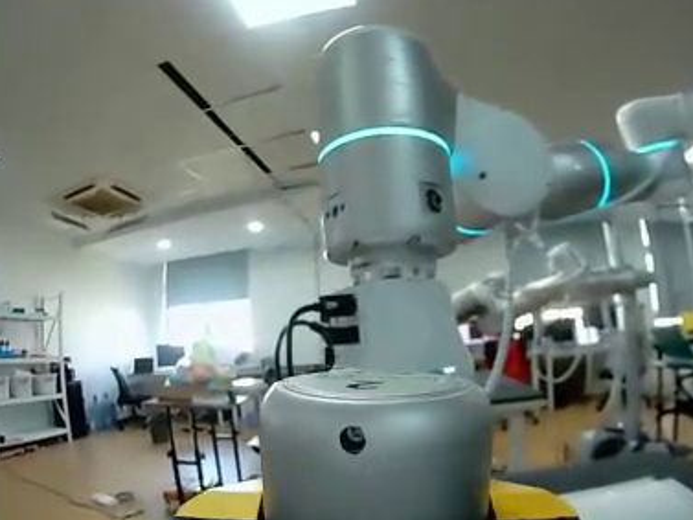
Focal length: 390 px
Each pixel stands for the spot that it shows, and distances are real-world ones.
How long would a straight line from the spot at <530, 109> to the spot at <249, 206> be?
approx. 2.90 meters
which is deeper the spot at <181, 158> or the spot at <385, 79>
the spot at <181, 158>
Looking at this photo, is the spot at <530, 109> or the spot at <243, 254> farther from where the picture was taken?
the spot at <243, 254>
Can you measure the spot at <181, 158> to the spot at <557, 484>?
approx. 3.47 meters
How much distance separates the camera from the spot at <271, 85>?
approx. 2.37 meters
